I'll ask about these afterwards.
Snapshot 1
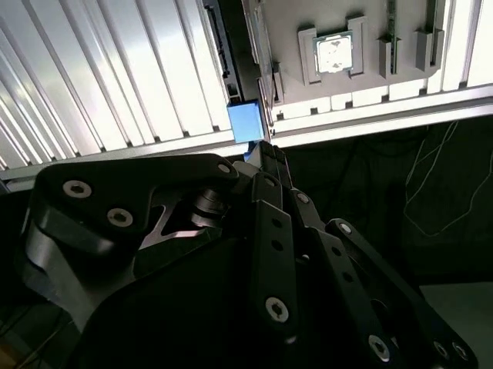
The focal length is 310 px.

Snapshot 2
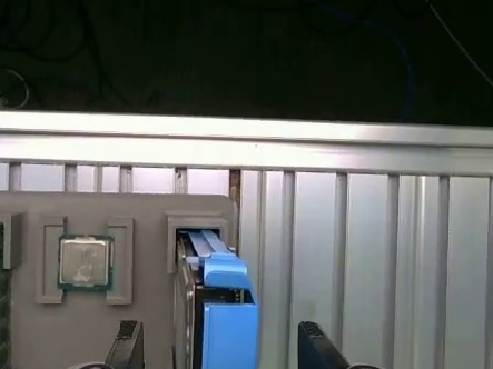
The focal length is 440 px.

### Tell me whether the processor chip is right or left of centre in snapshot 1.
Right.

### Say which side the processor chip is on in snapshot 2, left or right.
Left.

